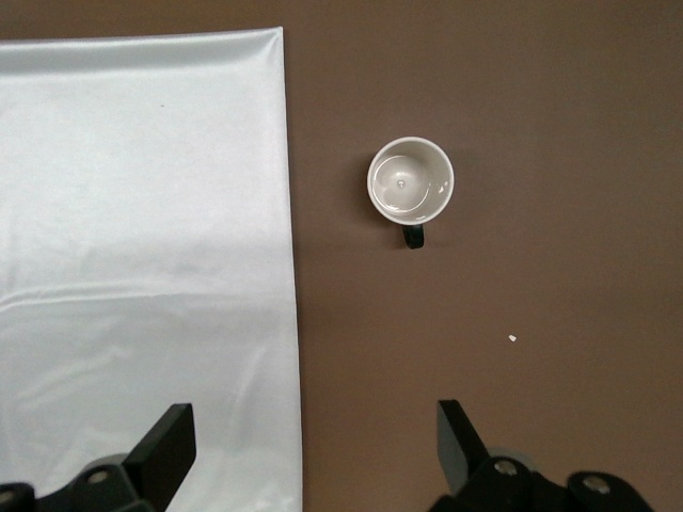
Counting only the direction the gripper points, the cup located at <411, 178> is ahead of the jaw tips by 38.4 cm.
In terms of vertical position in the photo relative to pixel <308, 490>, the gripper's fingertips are further up.
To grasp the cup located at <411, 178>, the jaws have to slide right.
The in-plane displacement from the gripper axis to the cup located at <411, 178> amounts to 10.1 cm right and 11.8 cm up.
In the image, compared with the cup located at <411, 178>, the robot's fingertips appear lower.
